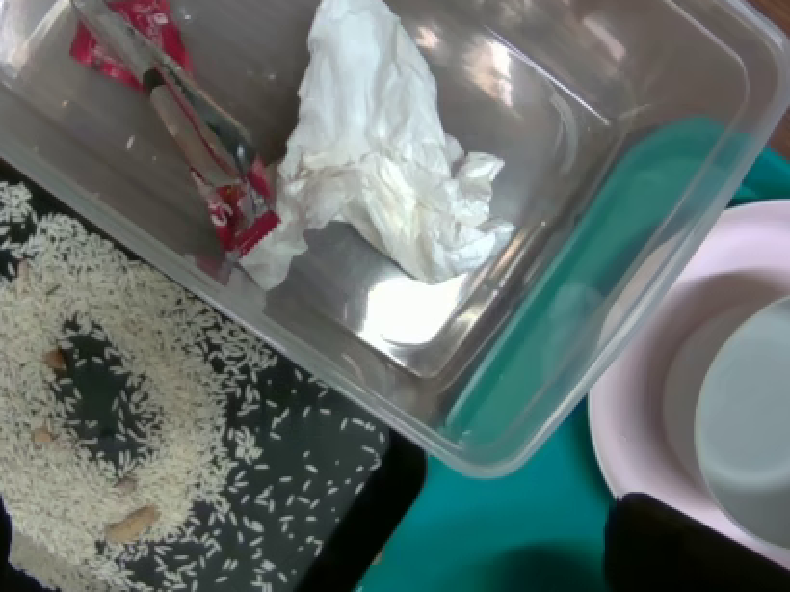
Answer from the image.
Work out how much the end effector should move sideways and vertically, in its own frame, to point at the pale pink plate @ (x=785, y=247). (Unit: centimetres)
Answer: 23.5 centimetres right; 4.1 centimetres down
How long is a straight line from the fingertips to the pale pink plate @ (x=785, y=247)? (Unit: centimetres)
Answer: 32.3 centimetres
